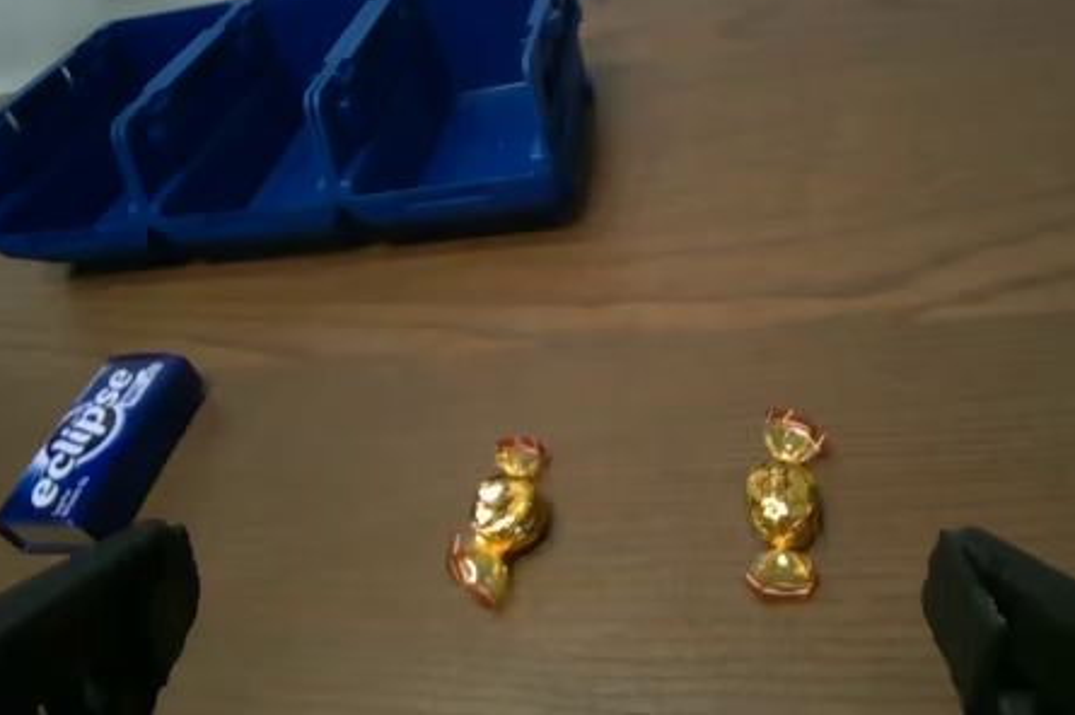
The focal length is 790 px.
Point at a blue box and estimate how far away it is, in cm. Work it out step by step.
Pixel: (95, 448)
Edges: (58, 425), (150, 484)
Span in pixels = √((150 - 58)² + (484 - 425)²) = 109 px
Actual span ≈ 4.1 cm
Depth = focal length · actual span / span in pixels = 790 · 4.1 / 109 = 29.7 cm
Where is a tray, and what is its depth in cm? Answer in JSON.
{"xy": [283, 100], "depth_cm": 47.8}
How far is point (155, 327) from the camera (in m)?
0.376
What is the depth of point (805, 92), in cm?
41.1
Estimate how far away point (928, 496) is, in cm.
23.0
